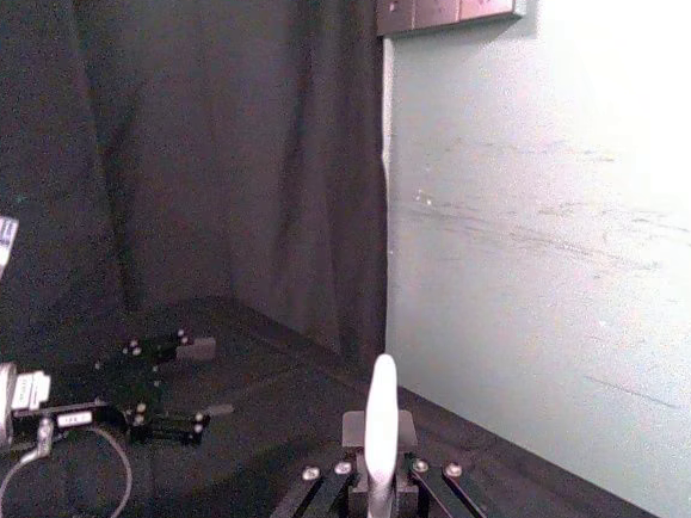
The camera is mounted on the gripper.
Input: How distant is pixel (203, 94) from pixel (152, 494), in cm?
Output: 61.9 centimeters
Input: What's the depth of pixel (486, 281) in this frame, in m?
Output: 0.829 meters
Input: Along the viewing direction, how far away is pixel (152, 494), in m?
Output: 0.415 meters
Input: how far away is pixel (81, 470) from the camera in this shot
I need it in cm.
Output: 44.3 centimeters
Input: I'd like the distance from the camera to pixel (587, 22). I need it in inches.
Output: 24.9 inches
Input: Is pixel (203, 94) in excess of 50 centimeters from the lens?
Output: yes
